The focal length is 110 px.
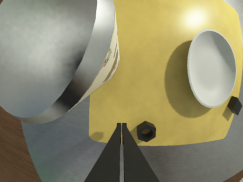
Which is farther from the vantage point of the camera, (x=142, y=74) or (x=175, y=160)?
(x=175, y=160)

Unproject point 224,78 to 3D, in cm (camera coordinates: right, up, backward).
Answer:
(17.9, 2.2, -13.8)

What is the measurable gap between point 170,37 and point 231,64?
125mm

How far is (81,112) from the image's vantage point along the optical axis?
15.5 centimetres

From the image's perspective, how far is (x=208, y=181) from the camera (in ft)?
0.669

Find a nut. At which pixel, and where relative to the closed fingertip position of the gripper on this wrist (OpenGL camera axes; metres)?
(146,135), offset (0.037, -0.025, -0.027)

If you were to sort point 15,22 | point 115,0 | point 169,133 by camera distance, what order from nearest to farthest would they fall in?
point 15,22 → point 115,0 → point 169,133

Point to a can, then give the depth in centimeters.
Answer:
(54, 55), 2.3 centimeters

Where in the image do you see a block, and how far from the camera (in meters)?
(234, 105), 0.136 meters

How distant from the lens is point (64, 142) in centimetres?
16.5

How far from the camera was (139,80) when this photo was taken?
146 millimetres

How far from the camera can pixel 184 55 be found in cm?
14.0

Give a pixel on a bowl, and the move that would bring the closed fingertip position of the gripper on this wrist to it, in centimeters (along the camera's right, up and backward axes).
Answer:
(211, 68), offset (14.5, 7.8, -1.1)

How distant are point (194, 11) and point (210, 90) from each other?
13.4 centimetres

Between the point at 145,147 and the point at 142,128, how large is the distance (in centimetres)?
4.8

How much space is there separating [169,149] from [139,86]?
5.08 inches

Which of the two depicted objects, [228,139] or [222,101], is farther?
[228,139]

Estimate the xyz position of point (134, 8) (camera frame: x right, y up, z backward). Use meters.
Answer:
(0.018, 0.116, -0.128)

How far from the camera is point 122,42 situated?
137 millimetres

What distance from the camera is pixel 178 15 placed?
5.07 inches

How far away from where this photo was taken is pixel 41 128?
0.528 ft
